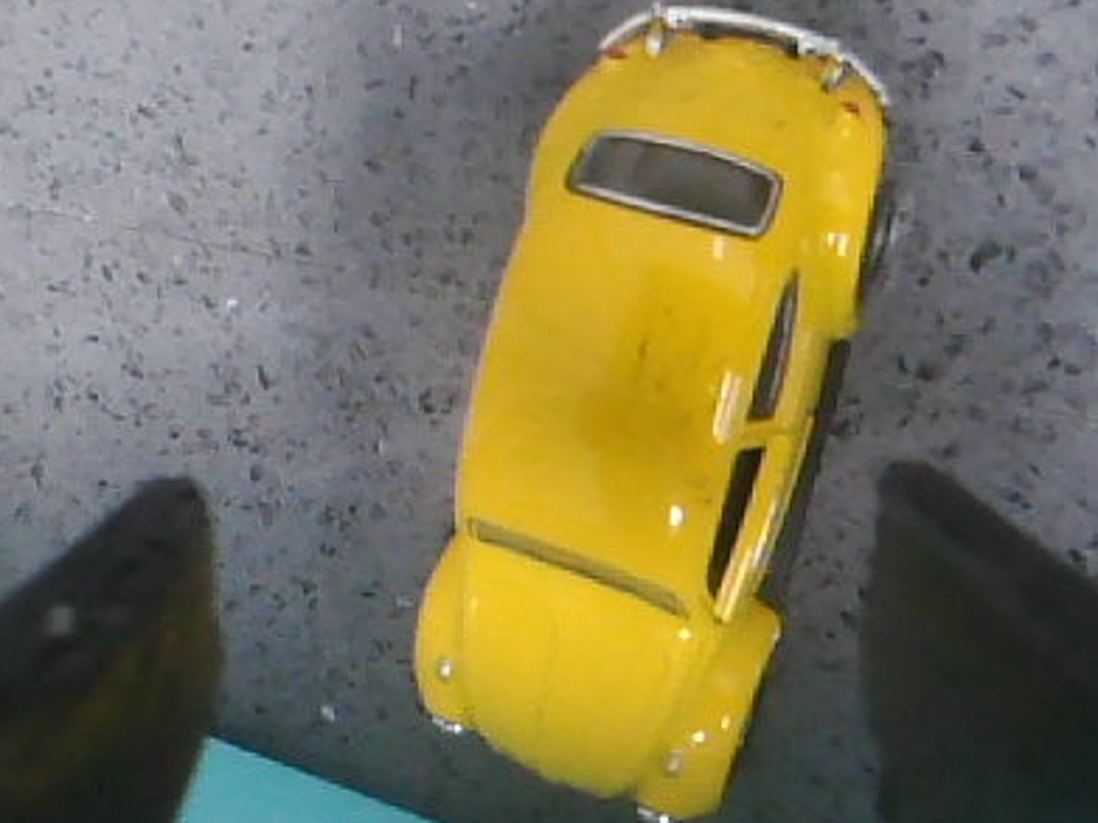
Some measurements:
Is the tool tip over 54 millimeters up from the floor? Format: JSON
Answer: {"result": true}
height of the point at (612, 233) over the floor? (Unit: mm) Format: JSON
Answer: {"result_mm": 34}
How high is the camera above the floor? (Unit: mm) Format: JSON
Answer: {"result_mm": 193}
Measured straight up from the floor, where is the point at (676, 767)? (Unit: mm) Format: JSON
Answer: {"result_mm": 23}
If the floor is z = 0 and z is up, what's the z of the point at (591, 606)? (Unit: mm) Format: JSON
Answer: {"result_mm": 31}
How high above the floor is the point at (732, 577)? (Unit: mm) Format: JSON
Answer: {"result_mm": 25}
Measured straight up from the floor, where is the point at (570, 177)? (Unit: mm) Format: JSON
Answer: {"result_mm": 29}
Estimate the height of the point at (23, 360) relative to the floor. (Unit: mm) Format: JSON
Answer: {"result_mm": 0}
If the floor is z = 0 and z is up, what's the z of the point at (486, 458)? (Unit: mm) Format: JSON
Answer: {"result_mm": 37}
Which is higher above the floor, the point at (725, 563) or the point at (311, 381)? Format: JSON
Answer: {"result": "point at (725, 563)"}
